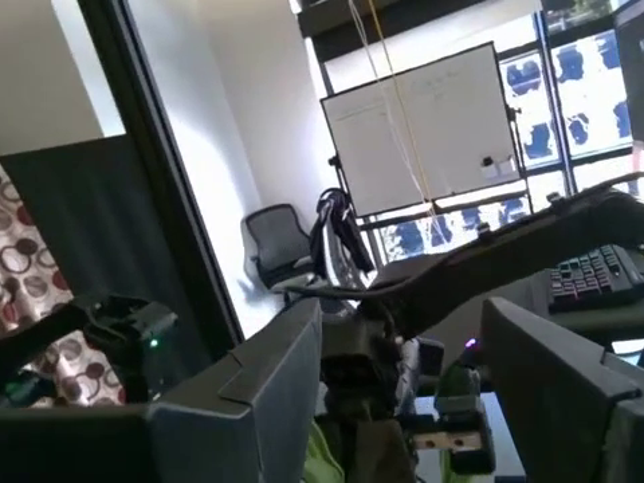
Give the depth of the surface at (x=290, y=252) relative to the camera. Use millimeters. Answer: 3506 millimeters
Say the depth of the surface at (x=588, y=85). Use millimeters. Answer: 2722 millimeters
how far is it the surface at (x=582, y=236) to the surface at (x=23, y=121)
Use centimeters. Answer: 313.7 centimeters
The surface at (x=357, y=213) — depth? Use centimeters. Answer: 311.4 centimeters
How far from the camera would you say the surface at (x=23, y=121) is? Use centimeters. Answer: 269.7 centimeters
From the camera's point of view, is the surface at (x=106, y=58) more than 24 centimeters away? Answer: Yep
